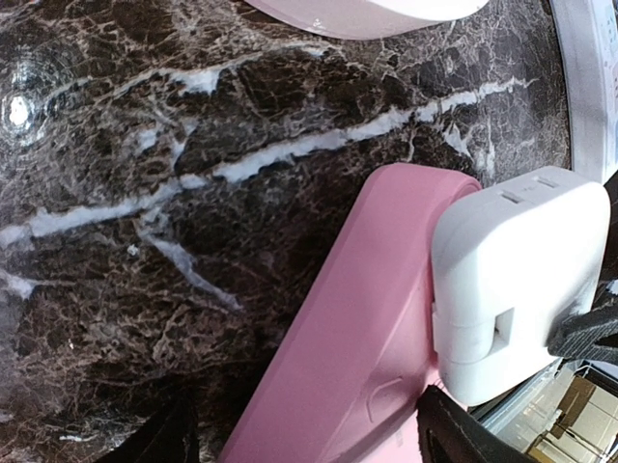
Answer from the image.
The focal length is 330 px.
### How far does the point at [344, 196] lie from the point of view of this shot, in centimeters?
About 10 cm.

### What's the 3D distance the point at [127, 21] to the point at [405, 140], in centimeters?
That's roughly 9 cm.

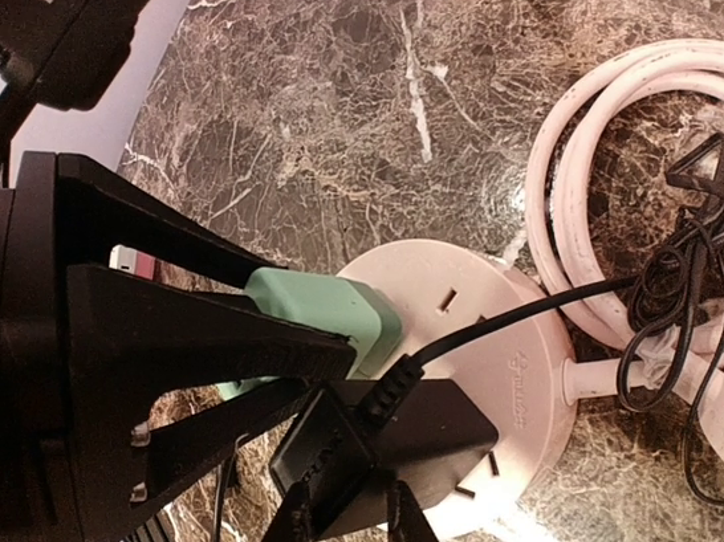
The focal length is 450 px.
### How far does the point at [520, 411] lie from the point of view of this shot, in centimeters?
About 12 cm.

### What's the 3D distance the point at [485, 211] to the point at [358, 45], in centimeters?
That's roughly 12 cm.

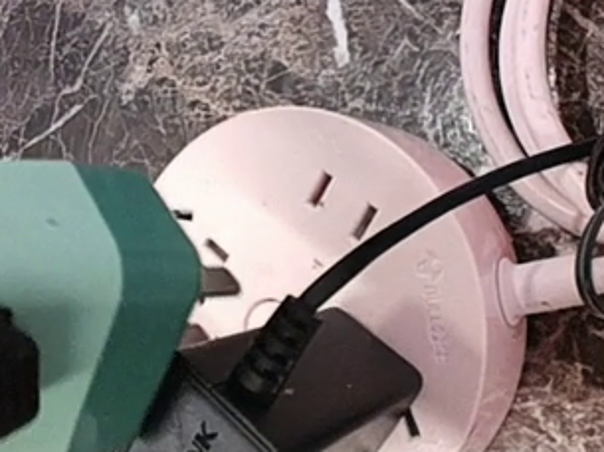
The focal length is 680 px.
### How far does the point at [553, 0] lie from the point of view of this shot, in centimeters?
About 15 cm.

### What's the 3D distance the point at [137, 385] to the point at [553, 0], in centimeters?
That's roughly 13 cm.

